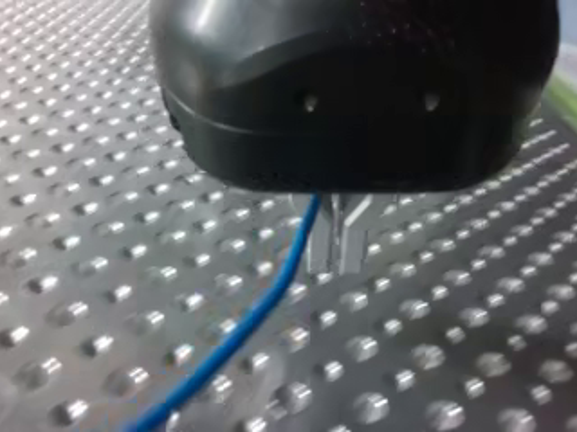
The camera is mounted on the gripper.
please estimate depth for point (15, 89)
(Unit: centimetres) 25.5 cm
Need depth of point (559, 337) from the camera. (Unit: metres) 0.174 m
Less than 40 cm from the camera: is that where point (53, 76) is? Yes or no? yes
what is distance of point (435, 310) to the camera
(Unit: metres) 0.174 m
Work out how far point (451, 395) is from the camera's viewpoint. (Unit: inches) 5.7 in
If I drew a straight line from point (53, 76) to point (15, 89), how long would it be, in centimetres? 2.7 cm
